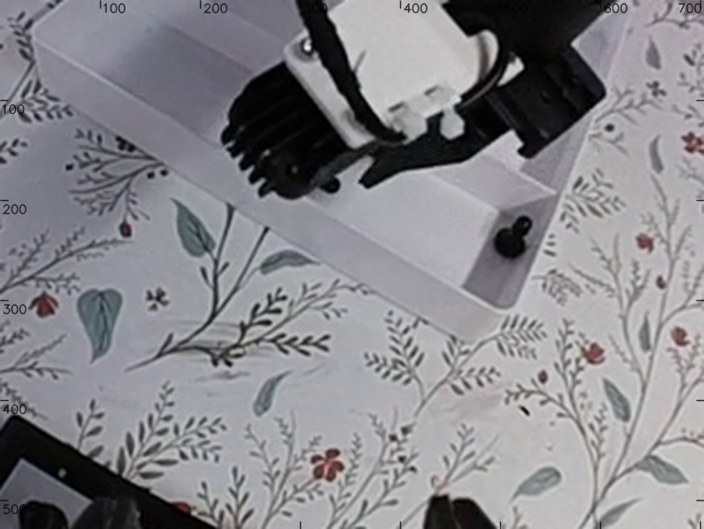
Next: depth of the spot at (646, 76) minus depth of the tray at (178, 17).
7.7 cm

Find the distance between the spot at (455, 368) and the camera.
34.8 cm

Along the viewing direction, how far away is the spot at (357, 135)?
21.4 cm

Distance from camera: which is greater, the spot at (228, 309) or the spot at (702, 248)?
the spot at (702, 248)

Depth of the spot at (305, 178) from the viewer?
21.6 cm

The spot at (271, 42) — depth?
41.5 cm

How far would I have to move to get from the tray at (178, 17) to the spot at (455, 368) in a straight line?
24.0 cm

